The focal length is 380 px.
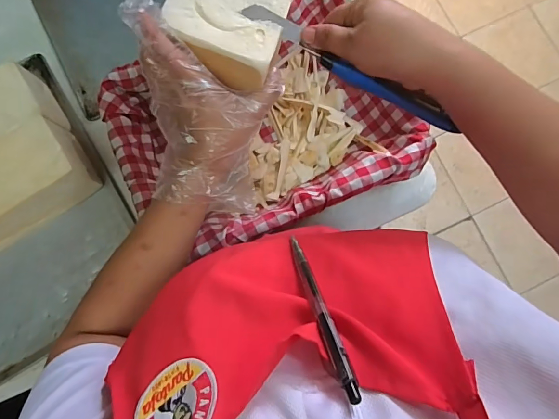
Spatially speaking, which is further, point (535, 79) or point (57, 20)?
point (535, 79)

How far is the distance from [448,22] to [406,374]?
1536 mm

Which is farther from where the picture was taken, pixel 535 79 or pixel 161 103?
pixel 535 79

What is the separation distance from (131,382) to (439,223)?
4.420ft

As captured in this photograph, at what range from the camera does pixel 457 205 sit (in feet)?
4.505

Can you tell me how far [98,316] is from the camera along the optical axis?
339 millimetres

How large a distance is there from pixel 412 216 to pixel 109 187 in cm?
105.1

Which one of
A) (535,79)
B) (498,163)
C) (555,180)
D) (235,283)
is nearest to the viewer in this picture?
(235,283)

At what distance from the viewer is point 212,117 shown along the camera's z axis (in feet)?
1.141

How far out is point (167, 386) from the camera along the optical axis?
0.219 m

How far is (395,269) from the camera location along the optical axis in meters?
0.269

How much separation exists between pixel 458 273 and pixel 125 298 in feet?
0.904

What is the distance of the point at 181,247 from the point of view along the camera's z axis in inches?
14.56

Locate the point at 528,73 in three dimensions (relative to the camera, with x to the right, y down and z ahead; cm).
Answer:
(88.3, -48.5, 137.8)

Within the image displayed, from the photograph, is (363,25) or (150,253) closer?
(363,25)

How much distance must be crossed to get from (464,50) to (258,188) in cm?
35.9

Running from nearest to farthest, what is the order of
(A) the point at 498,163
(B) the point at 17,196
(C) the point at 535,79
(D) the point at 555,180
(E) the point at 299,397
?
(E) the point at 299,397 < (D) the point at 555,180 < (A) the point at 498,163 < (B) the point at 17,196 < (C) the point at 535,79

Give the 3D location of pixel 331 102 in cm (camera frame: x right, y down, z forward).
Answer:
(8.2, -17.1, 60.6)

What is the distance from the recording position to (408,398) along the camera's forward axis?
8.06 inches

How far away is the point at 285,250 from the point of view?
1.004ft

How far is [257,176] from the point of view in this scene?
593 mm

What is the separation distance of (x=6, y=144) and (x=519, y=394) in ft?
2.013

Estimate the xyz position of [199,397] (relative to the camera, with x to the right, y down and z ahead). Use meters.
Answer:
(-0.043, 0.100, 0.206)
